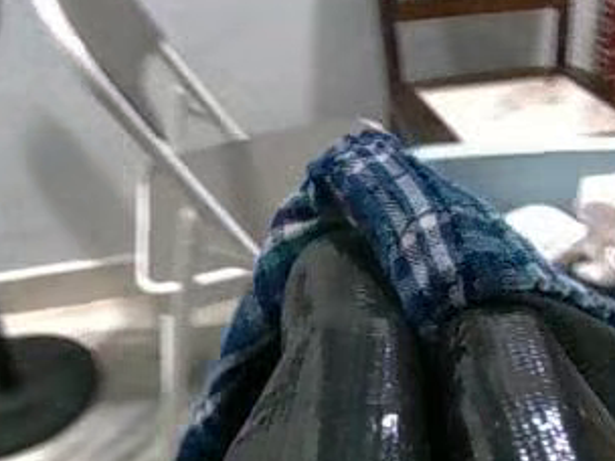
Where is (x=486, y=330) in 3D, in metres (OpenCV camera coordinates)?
(0.016, 0.009, 0.071)

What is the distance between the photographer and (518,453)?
6.0 cm

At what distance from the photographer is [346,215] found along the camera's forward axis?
0.302ft

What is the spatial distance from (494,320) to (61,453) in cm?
137.6

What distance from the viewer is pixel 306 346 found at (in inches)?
2.84

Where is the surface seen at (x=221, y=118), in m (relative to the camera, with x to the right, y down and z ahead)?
(-0.137, -0.179, 1.318)

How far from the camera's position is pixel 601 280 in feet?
1.618

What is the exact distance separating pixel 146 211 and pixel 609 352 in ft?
3.673

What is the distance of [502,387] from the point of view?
6.5 centimetres

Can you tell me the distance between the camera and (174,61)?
4.130 feet

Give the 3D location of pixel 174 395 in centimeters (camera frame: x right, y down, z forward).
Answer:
(-17.1, 21.2, 107.4)

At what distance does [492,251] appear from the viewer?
0.079 m

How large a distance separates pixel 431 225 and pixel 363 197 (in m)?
0.010

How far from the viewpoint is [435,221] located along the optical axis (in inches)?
3.22

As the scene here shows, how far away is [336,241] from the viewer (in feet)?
0.295
